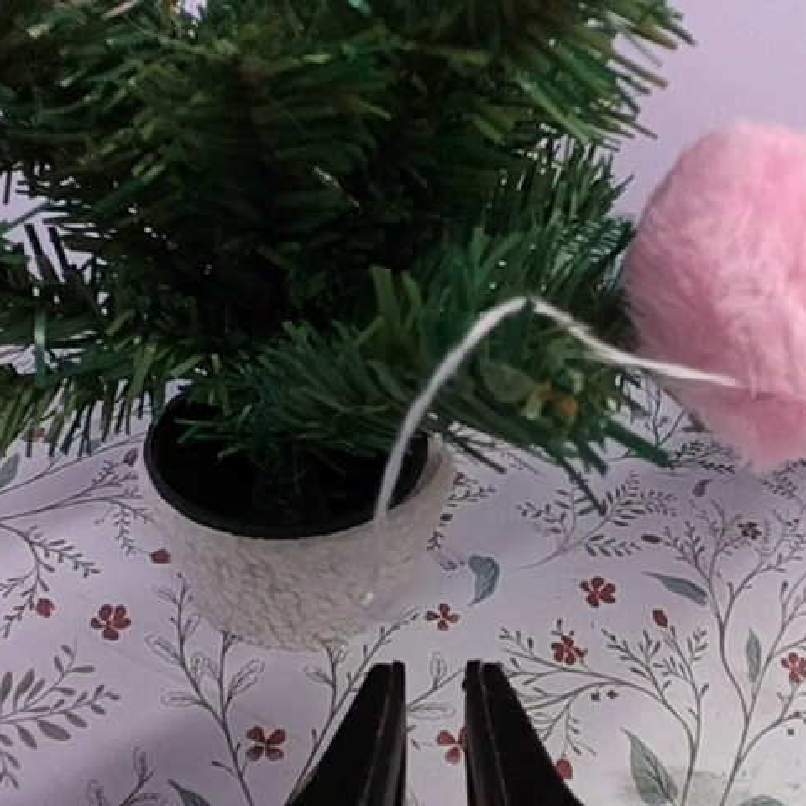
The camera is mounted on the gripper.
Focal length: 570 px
Operator: The white pot at (x=298, y=554) - right of the hand or not?
Robot: no
Operator: Along the approach direction, how far is the white pot at (x=298, y=554) past the fingertips in centimeters? Number only.
Robot: 5.7
